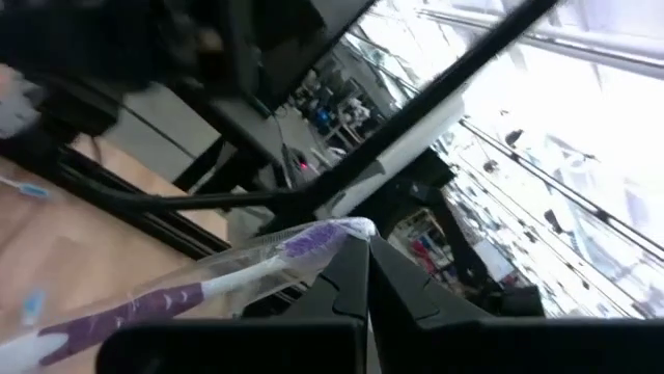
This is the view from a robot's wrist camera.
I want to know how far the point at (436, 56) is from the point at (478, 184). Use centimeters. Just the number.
188.6
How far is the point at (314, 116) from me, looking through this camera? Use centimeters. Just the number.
501.9
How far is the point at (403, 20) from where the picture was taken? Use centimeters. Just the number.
477.4
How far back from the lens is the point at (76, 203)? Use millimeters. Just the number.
494
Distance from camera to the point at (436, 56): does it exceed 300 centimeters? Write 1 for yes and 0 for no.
1
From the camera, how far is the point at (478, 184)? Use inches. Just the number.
189.3
